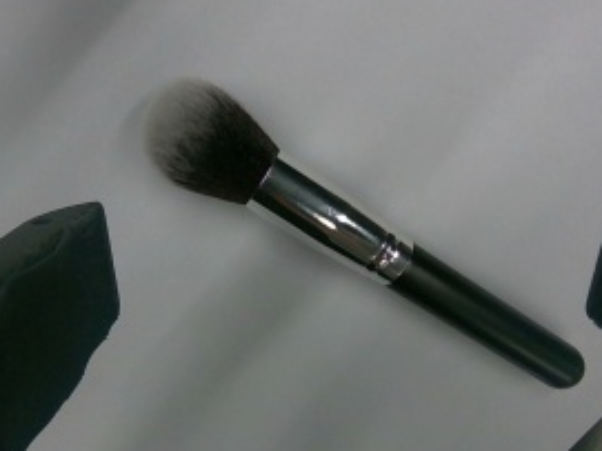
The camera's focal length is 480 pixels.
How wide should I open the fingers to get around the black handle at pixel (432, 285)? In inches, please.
0.6 inches
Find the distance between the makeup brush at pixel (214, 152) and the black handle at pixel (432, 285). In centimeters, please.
7.7 centimeters
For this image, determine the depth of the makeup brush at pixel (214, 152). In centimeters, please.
12.9 centimeters
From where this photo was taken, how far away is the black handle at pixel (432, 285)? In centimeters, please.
15.2 centimeters
